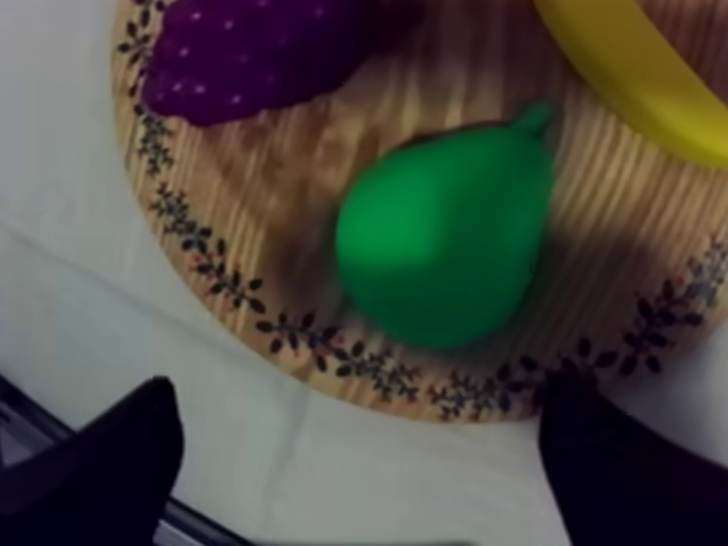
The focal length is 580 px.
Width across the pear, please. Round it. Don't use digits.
seven centimetres
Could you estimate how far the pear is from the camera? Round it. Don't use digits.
sixteen centimetres
